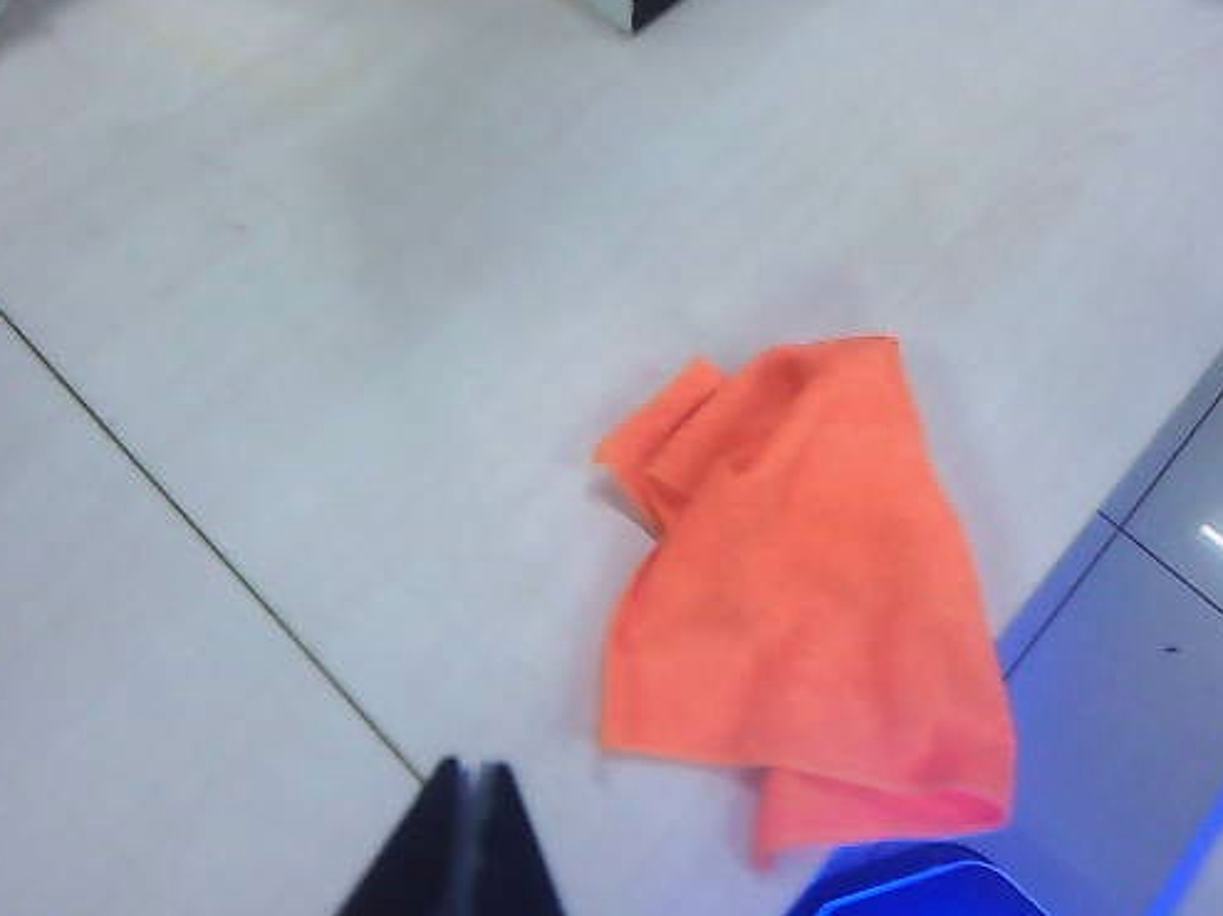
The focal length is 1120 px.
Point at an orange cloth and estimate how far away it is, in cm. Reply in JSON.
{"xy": [800, 635], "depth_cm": 44.4}
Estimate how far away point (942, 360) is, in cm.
52.0
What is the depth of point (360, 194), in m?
0.539
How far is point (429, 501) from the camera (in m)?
0.471
